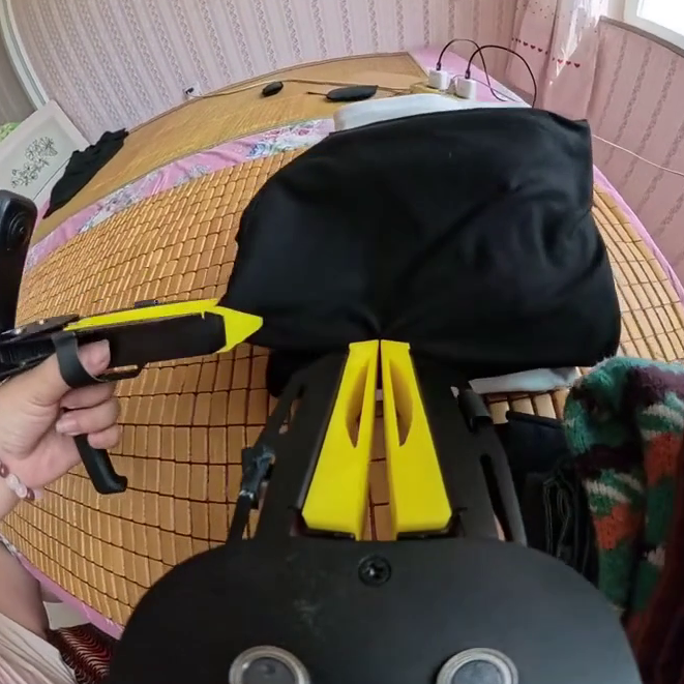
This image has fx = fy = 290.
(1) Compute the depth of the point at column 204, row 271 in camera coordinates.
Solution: Roughly 14.8 inches.
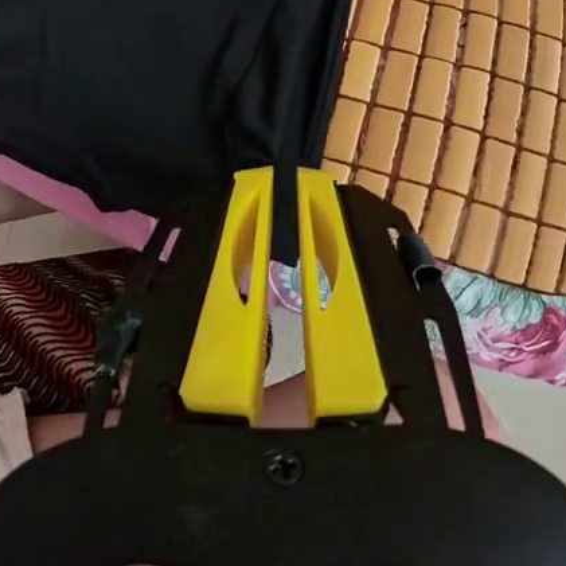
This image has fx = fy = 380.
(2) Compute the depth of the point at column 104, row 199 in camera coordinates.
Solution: Roughly 9.5 inches.
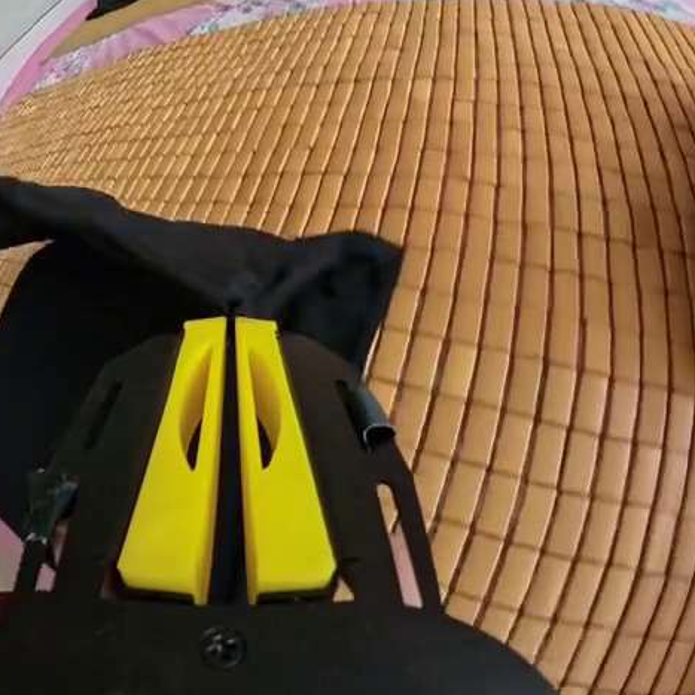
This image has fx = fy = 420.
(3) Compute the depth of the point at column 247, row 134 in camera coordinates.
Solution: Roughly 16.0 inches.
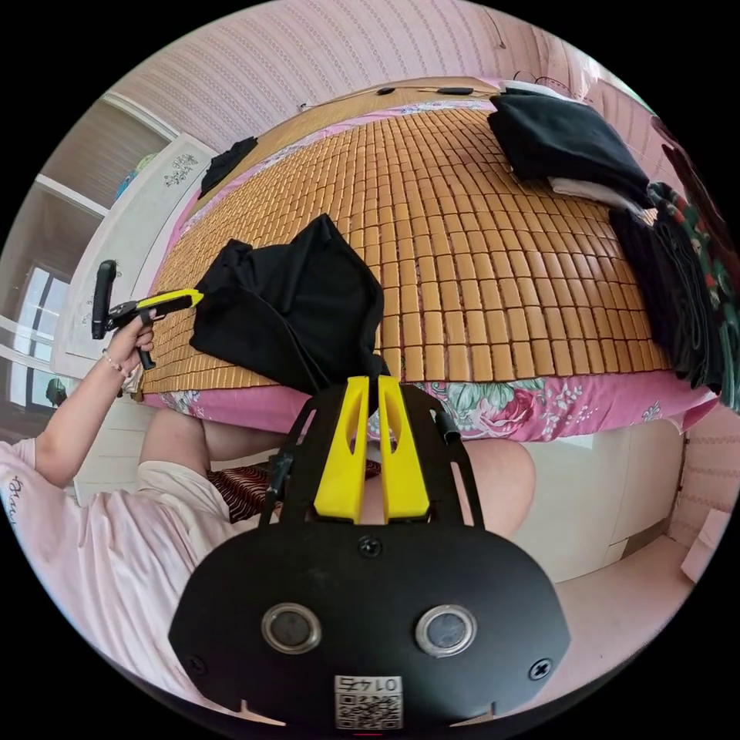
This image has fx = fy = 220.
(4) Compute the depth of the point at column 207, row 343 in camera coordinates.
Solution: Roughly 12.7 inches.
